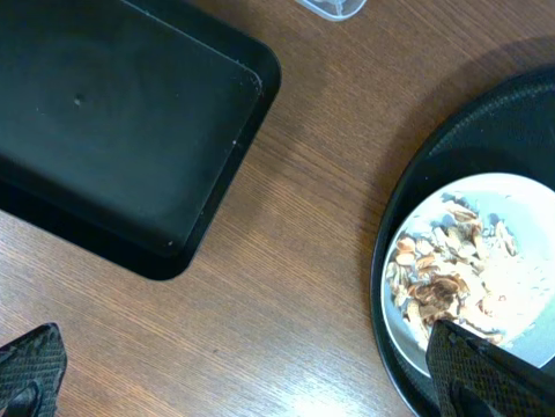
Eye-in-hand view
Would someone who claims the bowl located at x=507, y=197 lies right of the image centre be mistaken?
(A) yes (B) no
(B) no
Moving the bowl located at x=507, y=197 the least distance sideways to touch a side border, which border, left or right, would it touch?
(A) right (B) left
(A) right
